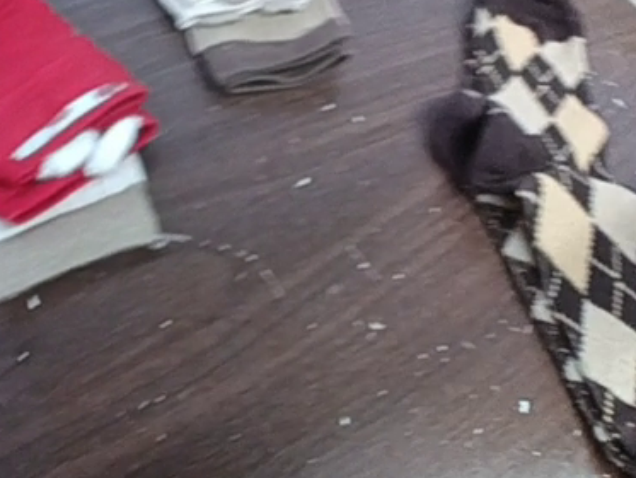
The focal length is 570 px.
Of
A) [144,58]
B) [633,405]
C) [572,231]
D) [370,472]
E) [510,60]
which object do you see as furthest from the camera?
[510,60]

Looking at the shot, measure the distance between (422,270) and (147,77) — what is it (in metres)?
0.16

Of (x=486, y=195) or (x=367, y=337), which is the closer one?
(x=367, y=337)

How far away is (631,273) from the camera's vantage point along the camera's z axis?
0.24 meters

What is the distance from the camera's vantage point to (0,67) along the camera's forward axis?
8.82 inches

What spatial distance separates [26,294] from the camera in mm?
197

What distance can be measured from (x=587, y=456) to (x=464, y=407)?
0.06m

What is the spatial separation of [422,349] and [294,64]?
141mm

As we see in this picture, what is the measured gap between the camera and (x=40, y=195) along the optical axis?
19.9 centimetres

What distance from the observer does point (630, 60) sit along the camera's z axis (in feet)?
1.17

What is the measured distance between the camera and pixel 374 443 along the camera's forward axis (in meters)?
0.20

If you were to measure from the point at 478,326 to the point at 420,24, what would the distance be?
0.18 m

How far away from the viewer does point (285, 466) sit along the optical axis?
0.612 ft

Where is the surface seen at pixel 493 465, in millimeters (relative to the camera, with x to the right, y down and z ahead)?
(68, 85, 200)

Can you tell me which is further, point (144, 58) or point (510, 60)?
point (510, 60)

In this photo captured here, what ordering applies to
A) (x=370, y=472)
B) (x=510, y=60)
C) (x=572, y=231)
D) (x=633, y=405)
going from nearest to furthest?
(x=370, y=472) → (x=633, y=405) → (x=572, y=231) → (x=510, y=60)

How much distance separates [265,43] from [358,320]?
0.14 metres

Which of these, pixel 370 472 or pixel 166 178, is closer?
pixel 370 472

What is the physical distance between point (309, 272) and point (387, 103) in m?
0.10

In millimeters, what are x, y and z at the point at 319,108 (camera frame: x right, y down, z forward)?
(1, -62, 270)

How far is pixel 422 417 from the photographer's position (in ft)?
0.67

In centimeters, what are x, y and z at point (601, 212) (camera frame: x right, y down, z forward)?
(13.3, -1.2, 24.8)

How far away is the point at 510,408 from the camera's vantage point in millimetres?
213
